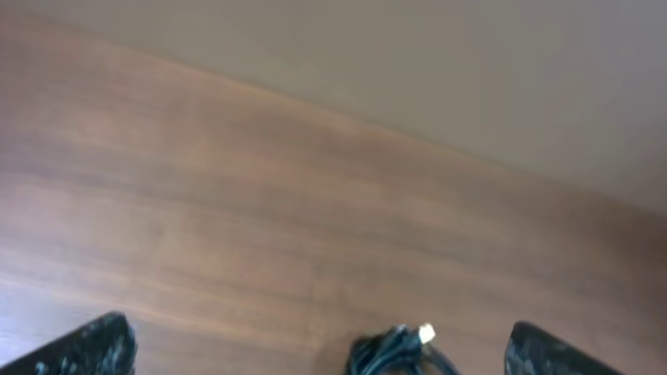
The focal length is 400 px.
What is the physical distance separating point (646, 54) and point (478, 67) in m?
0.219

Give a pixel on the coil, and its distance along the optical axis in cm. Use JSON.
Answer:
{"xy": [403, 373], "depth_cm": 38.0}

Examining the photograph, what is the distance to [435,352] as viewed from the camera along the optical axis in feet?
1.284

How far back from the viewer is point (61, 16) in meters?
0.536

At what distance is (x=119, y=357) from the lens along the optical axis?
87 mm

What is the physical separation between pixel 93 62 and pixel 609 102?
73.4cm

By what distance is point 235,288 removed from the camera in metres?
0.378

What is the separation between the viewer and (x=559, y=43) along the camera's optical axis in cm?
53.4

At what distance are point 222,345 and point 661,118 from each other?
70.1cm

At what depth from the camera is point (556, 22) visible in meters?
0.515

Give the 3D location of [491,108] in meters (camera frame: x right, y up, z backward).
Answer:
(0.244, 0.121, -0.614)

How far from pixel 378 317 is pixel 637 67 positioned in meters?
0.500

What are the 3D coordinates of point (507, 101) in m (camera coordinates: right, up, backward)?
(0.263, 0.130, -0.602)

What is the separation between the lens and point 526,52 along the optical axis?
546mm

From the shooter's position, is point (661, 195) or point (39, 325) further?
point (661, 195)

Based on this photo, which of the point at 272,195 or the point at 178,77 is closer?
the point at 272,195

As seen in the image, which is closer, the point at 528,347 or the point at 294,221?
the point at 528,347

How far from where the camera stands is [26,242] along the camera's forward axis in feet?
1.108
